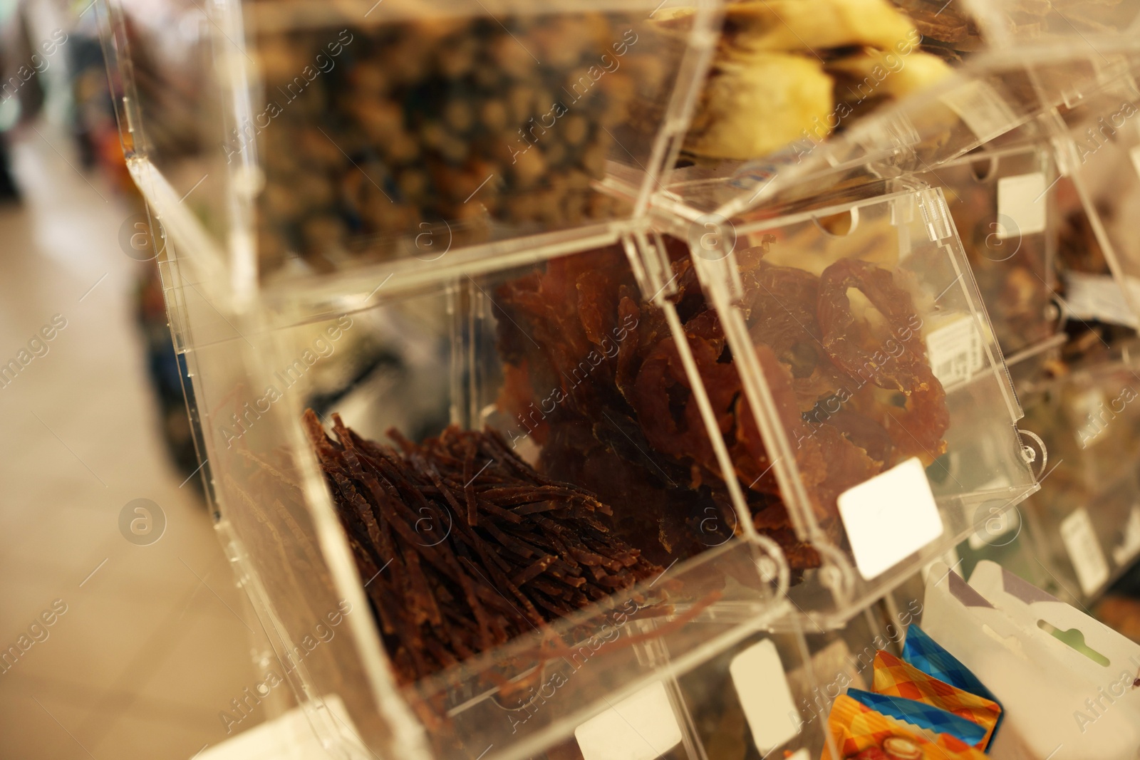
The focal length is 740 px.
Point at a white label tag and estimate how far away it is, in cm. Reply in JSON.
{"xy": [889, 518], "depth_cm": 39.0}
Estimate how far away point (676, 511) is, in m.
0.405
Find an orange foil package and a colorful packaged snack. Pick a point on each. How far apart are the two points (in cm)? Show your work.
Orange foil package: pixel (934, 693), depth ~ 43.8 cm
Colorful packaged snack: pixel (921, 716), depth ~ 41.6 cm
Difference across the image ~ 1.8 cm
Depth difference = 43.8 - 41.6 = 2.2 cm
Total distance = sqrt(difference across the image**2 + depth difference**2) = sqrt(1.8**2 + 2.2**2) = 2.8 cm
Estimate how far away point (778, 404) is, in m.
0.366
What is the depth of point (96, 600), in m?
0.622
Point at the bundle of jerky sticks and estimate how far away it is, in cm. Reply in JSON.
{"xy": [465, 540], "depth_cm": 36.4}
